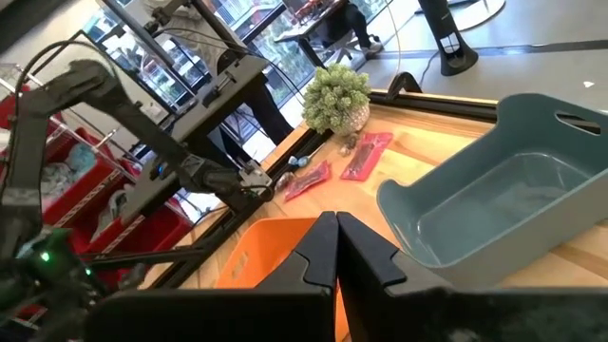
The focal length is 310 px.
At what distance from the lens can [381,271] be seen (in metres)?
0.07

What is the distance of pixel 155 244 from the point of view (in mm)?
2180

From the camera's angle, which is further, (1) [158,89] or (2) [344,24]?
(1) [158,89]

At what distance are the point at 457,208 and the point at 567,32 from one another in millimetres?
2025

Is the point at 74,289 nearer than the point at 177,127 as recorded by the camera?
Yes

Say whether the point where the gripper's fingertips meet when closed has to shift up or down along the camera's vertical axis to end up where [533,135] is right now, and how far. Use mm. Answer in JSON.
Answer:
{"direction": "up", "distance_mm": 59}

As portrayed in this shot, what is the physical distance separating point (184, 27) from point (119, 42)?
1.76 metres

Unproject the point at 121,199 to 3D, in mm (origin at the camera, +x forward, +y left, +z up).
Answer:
(2074, 1280, -186)

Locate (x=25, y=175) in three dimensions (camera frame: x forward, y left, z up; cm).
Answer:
(45.6, 42.5, -0.6)

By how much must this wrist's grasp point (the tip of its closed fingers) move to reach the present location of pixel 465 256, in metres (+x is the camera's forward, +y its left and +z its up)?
(0.136, -0.113, -0.050)

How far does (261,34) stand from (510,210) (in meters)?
3.32

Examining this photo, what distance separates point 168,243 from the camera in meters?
2.19

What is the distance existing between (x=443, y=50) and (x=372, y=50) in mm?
1111

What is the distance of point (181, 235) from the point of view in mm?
2200

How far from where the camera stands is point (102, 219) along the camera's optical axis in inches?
82.00

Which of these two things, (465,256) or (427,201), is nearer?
(465,256)

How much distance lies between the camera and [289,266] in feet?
0.22

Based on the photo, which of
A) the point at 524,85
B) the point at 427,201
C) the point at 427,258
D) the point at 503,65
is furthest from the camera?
the point at 503,65

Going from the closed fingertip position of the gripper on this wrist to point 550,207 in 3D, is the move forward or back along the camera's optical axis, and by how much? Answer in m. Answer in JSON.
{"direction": "forward", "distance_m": 0.125}

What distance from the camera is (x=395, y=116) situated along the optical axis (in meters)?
0.60

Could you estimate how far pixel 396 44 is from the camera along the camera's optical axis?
10.106 feet

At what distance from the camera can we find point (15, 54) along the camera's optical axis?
2.34 meters

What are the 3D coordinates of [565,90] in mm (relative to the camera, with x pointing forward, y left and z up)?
(1471, -1226, 388)

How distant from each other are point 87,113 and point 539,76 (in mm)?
2864

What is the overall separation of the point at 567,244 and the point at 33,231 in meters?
0.68

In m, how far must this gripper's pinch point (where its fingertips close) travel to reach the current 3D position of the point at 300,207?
0.48

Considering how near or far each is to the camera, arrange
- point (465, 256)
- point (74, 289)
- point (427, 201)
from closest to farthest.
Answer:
point (465, 256) → point (427, 201) → point (74, 289)
